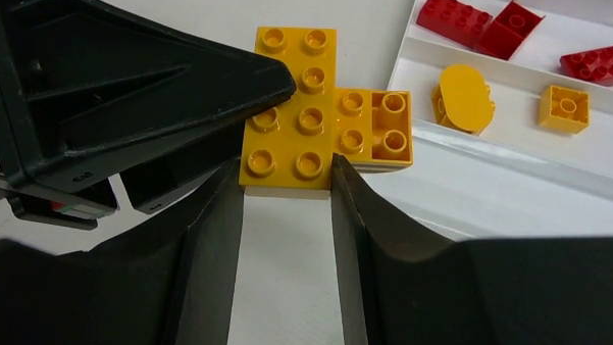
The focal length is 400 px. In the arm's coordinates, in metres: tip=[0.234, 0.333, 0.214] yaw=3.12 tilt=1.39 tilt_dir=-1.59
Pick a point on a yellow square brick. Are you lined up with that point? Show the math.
Yellow square brick: pixel (373, 137)
Spot straight below the gripper: (287, 166)
Gap right in the image ≈ 0.034 m
Gap up in the image ≈ 0.014 m
Image right, in the arm's axes = (cos(yaw), sin(yaw)) = (cos(3.12), sin(3.12)) = (-1.000, 0.022)
Image up, in the arm's axes = (-sin(yaw), cos(yaw)) = (-0.022, -1.000)
Move = gap right · image right + gap up · image up = 0.034 · (-1.000, 0.022) + 0.014 · (-0.022, -1.000) = (-0.034, -0.013) m
Goal = tip + move = (0.234, 0.333) + (-0.034, -0.013) = (0.200, 0.320) m
Distance to move = √((-0.034)² + (-0.013)²) = 0.036 m
Lined up (within 0.02 m)? 0.036 ≥ 0.02, so no
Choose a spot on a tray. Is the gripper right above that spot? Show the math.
Tray: pixel (583, 19)
Spot straight below the gripper: (287, 166)
Gap right in the image ≈ 0.280 m
Gap up in the image ≈ 0.219 m
Image right, in the arm's axes = (cos(yaw), sin(yaw)) = (cos(3.12), sin(3.12)) = (-1.000, 0.022)
Image up, in the arm's axes = (-sin(yaw), cos(yaw)) = (-0.022, -1.000)
Move = gap right · image right + gap up · image up = 0.280 · (-1.000, 0.022) + 0.219 · (-0.022, -1.000) = (-0.285, -0.213) m
Goal = tip + move = (0.234, 0.333) + (-0.285, -0.213) = (-0.051, 0.120) m
Distance to move = √((-0.285)² + (-0.213)²) = 0.356 m
Lined up (within 0.02 m)? 0.356 ≥ 0.02, so no
